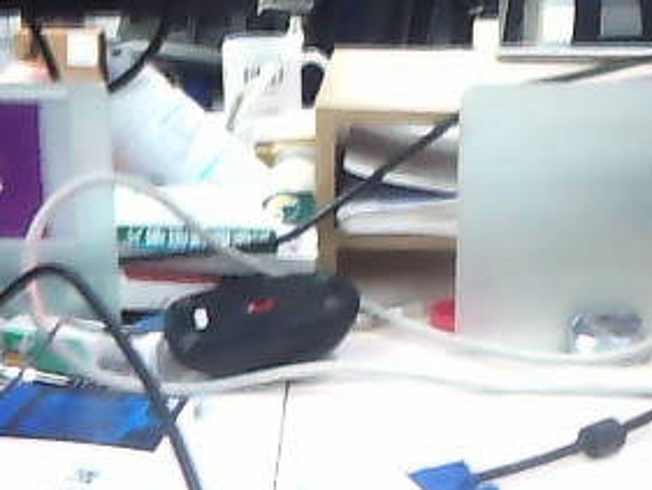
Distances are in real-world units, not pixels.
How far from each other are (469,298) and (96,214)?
0.223 m

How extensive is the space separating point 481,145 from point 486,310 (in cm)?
10.3

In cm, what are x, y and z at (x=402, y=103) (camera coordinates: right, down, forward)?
(4.8, -8.9, 65.6)

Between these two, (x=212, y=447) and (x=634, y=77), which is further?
(x=634, y=77)

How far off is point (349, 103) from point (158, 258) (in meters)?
0.152

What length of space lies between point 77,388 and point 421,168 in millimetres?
250

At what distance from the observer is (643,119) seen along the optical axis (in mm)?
579

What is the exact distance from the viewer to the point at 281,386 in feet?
1.978

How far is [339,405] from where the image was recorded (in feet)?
1.911

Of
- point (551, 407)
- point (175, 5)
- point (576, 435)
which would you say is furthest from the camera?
point (175, 5)

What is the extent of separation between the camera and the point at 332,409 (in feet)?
1.894

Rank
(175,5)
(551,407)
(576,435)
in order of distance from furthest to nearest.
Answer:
1. (175,5)
2. (551,407)
3. (576,435)

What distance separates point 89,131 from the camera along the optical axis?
1.908ft

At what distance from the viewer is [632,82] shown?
22.55 inches

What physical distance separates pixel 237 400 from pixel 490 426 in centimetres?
13.8

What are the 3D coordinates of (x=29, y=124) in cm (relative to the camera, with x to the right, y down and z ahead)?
(-15.9, -6.5, 56.7)

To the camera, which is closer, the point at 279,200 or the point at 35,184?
the point at 35,184

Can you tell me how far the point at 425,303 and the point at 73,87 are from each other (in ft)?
0.868

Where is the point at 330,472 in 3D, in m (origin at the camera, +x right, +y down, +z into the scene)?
(0.002, 0.103, 0.494)

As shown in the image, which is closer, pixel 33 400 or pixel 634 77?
pixel 33 400

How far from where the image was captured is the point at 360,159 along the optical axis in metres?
0.674

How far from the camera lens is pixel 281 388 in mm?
600

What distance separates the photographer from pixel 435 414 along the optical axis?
0.573m
